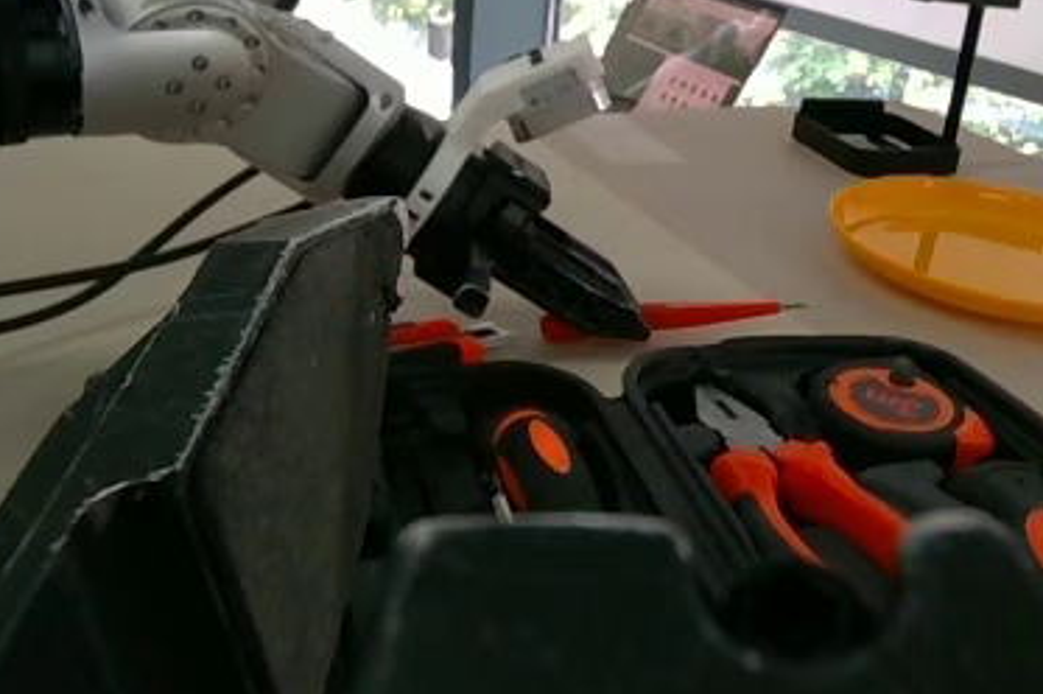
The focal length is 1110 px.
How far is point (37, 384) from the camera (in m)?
0.378
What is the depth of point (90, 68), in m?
0.348
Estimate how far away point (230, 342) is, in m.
0.066
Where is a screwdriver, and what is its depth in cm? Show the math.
Location: (541, 468)
Edge pixels: (496, 460), (583, 460)
Apparent span = 583 − 496 = 87 px
Real span ≈ 2.7 cm
Depth = focal length × real span / apparent span = 1110 × 2.7 / 87 = 34.4 cm
